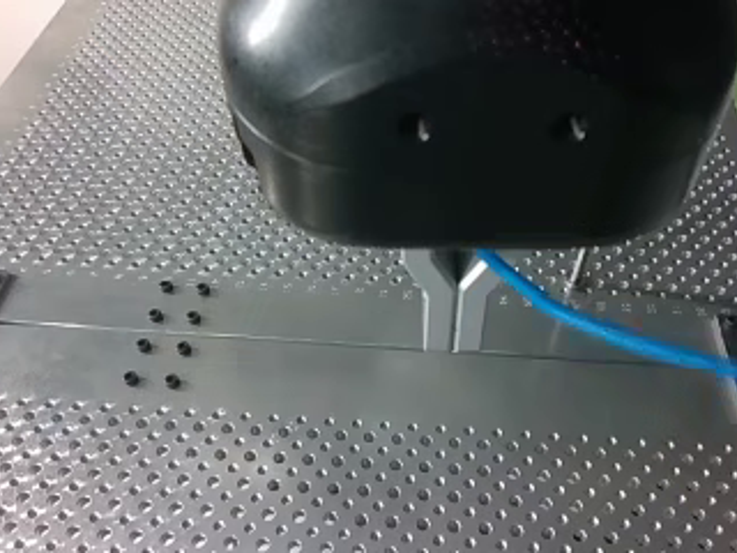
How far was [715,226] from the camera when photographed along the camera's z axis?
624 mm

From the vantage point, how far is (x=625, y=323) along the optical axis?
55.1cm

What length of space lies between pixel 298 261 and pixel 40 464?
24.5 centimetres

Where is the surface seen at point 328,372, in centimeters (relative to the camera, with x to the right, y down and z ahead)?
(-3.0, 7.2, 52.5)

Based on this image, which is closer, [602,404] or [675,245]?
[602,404]

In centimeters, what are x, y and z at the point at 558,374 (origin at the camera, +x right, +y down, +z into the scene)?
(14.3, 7.4, 52.0)

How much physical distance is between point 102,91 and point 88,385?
38.4 centimetres

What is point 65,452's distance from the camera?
1.589 feet

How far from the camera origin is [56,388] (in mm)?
520

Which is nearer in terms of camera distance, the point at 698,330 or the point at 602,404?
the point at 602,404

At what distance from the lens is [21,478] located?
1.552 ft

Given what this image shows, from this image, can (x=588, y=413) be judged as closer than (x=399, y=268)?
Yes

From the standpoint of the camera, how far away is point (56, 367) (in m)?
0.533

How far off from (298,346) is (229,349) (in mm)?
53

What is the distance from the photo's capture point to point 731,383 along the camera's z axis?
0.511 metres

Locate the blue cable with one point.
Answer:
[622, 344]

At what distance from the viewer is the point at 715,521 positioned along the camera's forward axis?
1.448 feet

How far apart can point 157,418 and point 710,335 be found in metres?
0.425
